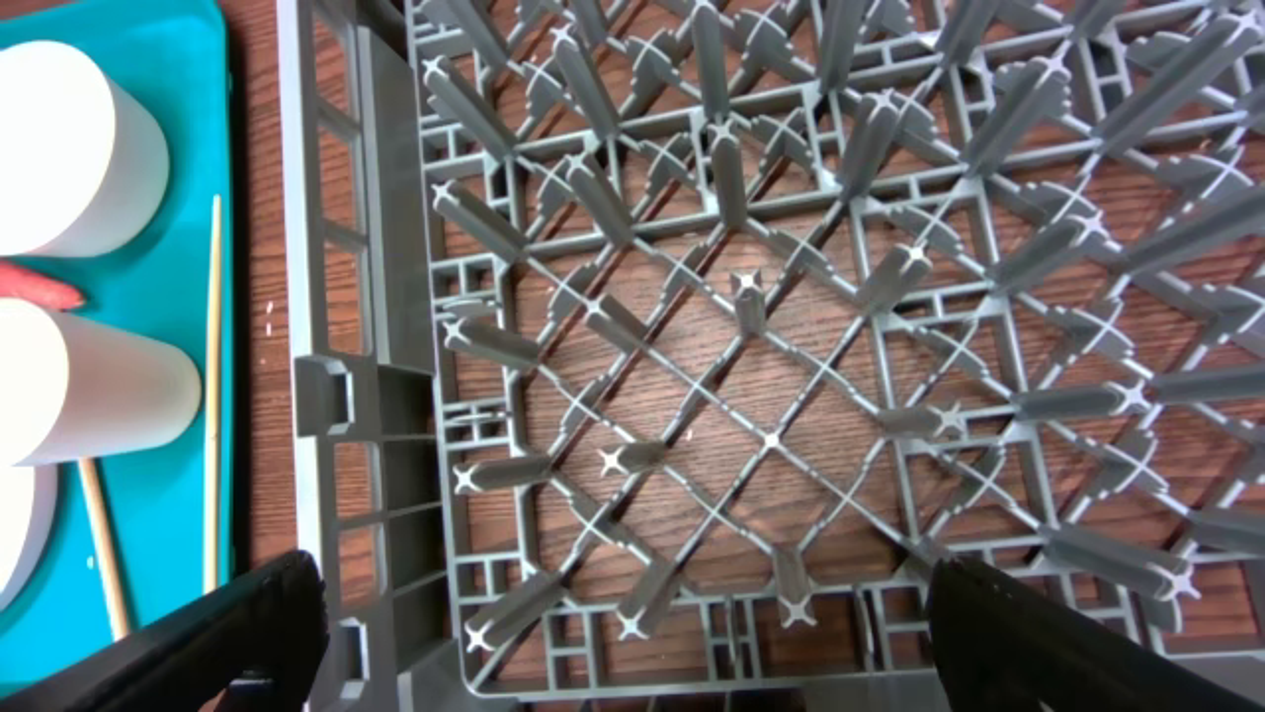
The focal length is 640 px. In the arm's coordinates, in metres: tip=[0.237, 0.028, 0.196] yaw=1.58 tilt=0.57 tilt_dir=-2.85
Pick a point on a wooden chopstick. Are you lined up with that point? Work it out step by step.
Wooden chopstick: pixel (99, 515)
Spot straight below the gripper: (707, 482)
Error right in the image ≈ -0.328 m
Error up in the image ≈ -0.026 m
Image right, in the arm's axes = (cos(yaw), sin(yaw)) = (cos(1.58), sin(1.58)) = (-0.009, 1.000)
Image up, in the arm's axes = (-sin(yaw), cos(yaw)) = (-1.000, -0.009)
Move = error right × image right + error up × image up = -0.328 × (-0.009, 1.000) + (-0.026) × (-1.000, -0.009) = (0.029, -0.328) m
New position = tip + move = (0.237, 0.028) + (0.029, -0.328) = (0.266, -0.300) m
Distance to move = √(0.029² + (-0.328)²) = 0.329 m
Lined up (within 0.02 m)? 0.329 ≥ 0.02, so no
